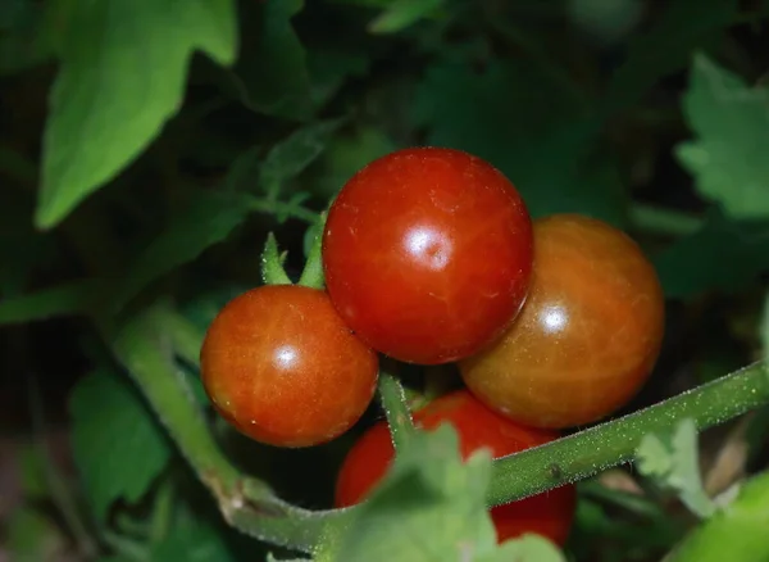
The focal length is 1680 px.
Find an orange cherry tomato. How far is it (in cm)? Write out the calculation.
Position in the image: (574, 330)
Opposite edges: (523, 422), (626, 235)
Apparent size = √((626 - 523)² + (422 - 235)²) = 213 px
True size ≈ 2.3 cm
Depth = focal length · true size / apparent size = 1680 · 2.3 / 213 = 18.1 cm
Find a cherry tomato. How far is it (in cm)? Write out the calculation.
Position in the image: (471, 439)
Opposite edges: (360, 439), (573, 490)
Apparent size = √((573 - 360)² + (490 - 439)²) = 219 px
True size ≈ 2.4 cm
Depth = focal length · true size / apparent size = 1680 · 2.4 / 219 = 18.4 cm
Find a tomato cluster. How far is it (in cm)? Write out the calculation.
Position in the image: (436, 309)
Opposite edges: (205, 348), (663, 302)
Apparent size = √((663 - 205)² + (348 - 302)²) = 460 px
True size ≈ 4.8 cm
Depth = focal length · true size / apparent size = 1680 · 4.8 / 460 = 17.5 cm
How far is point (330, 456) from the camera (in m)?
0.230
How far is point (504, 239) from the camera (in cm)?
17.2
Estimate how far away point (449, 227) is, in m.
0.170
